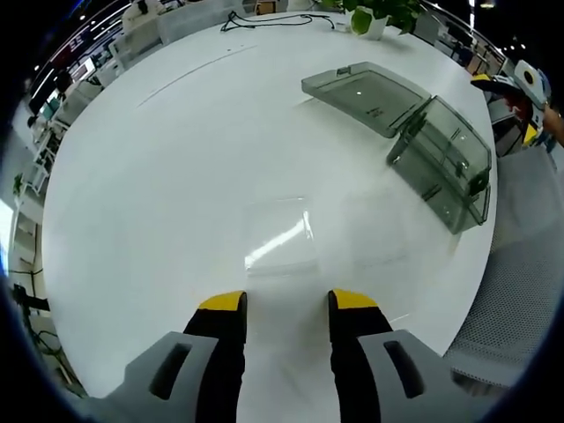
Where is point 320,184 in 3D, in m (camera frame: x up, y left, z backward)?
(0.022, -0.029, -0.152)

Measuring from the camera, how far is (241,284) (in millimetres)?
123

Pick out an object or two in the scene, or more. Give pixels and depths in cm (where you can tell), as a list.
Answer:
- glossy white tabletop [159, 176]: 15.9 cm
- thin clear plastic dividers [280, 236]
- table [159, 159]: 16.8 cm

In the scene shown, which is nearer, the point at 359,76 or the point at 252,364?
the point at 252,364

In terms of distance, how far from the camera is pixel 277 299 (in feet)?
0.39

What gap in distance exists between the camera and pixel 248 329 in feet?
0.36

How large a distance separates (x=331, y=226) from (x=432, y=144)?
0.616 feet

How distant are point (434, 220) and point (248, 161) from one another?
18.8 cm

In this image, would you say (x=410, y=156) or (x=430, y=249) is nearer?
(x=430, y=249)

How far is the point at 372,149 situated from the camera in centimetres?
16.7

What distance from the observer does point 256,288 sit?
0.12 metres

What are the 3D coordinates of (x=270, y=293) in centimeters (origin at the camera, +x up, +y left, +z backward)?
(-5.8, 1.1, -12.0)

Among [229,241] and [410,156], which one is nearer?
[229,241]

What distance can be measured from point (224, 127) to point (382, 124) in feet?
0.53

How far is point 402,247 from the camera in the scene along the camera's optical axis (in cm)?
13.0

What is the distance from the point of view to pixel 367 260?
0.419ft

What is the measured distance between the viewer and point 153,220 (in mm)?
141

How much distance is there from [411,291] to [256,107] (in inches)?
9.57
